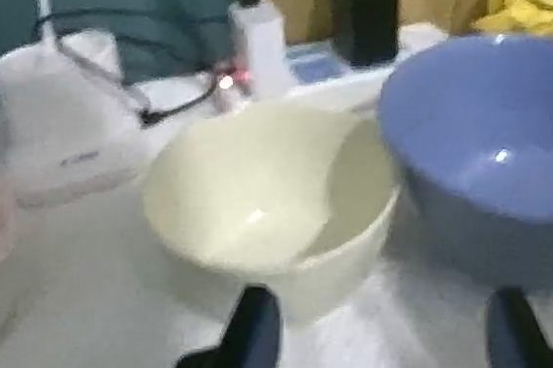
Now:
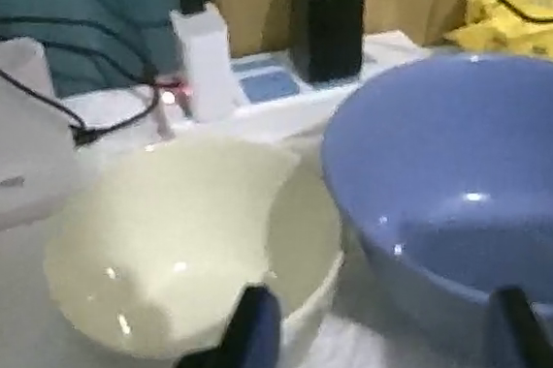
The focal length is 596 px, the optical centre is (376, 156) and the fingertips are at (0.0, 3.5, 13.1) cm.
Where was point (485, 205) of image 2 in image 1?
[513, 163]
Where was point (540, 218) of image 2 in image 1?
out of view
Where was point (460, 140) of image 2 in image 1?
[491, 109]
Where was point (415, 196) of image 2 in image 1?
[453, 156]
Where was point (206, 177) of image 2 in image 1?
[271, 142]
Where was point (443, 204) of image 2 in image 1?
[480, 161]
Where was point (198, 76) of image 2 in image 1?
[256, 60]
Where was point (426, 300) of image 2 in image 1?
[471, 237]
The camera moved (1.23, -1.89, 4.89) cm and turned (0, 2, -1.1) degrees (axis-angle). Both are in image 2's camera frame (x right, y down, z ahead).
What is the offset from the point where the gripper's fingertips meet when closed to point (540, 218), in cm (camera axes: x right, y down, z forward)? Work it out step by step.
In image 1: out of view, so can't triangulate
Depth ≈ 30.1 cm
Right of the camera ≈ 8.6 cm
Down from the camera ≈ 3.2 cm
From the fingertips = (right, down, depth) - fingertips = (8.6, 3.2, 30.1) - (0.0, 3.5, 13.1) = (8.6, -0.3, 17.0) cm
Between the fingers? no
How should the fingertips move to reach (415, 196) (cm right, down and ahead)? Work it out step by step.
In image 1: (453, 156)
Lens distortion: small
Without the rotation = (453, 156) rotated by (0, -2, 1.1) degrees = (432, 157)
Shift in y = 157 - 196 = -39 px
Pixels from centre = 157 - 156 = 1 px
Depth = (focal length · move down - pixels from centre · move ahead) / shift = (596 · (-1.89) - 1 · 4.89) / (-39) = (-1126.44 - 4.89) / (-39) = -1131.33 / (-39) = 29.0 cm
Right of the camera = (x - centre x) · depth / focal length = (415 - 376) · 29.0 / 596 = 1.9 cm
Down from the camera = (y - centre y) · depth / focal length = (196 - 156) · 29.0 / 596 = 1.9 cm
From the fingertips = (right, down, depth) - fingertips = (1.9, 1.9, 29.0) - (0.0, 3.5, 13.1) = (1.9, -1.6, 15.9) cm
Between the fingers? no
